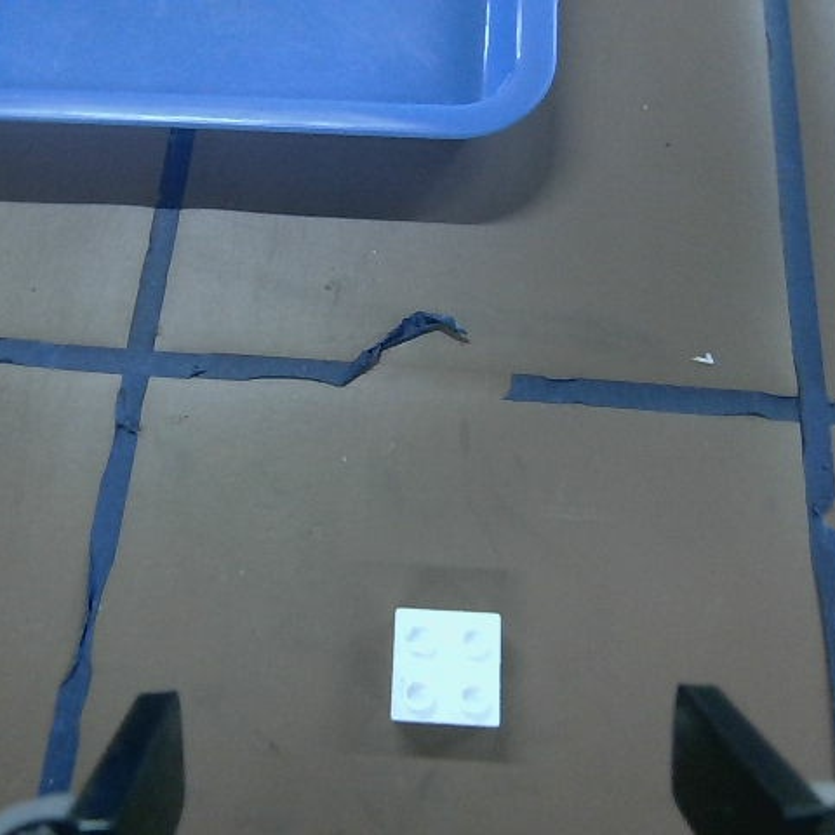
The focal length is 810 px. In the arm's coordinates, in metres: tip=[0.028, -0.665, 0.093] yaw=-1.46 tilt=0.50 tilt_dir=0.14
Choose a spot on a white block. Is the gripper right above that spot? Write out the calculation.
White block: pixel (447, 660)
Going straight down, the gripper lands at: (413, 721)
Error right in the picture ~ 0.011 m
Error up in the picture ~ 0.017 m
Picture right, in the arm's axes = (cos(yaw), sin(yaw)) = (cos(-1.46), sin(-1.46)) = (0.111, -0.994)
Picture up, in the arm's axes = (-sin(yaw), cos(yaw)) = (0.994, 0.111)
Move = error right * picture right + error up * picture up = 0.011 * (0.111, -0.994) + 0.017 * (0.994, 0.111) = (0.018, -0.009) m
Target = tip + move = (0.028, -0.665) + (0.018, -0.009) = (0.046, -0.674) m
Distance to move = sqrt(0.018**2 + (-0.009)**2) = 0.02012 m
Lined up (within 0.02 m)? 0.02012 >= 0.02, so no
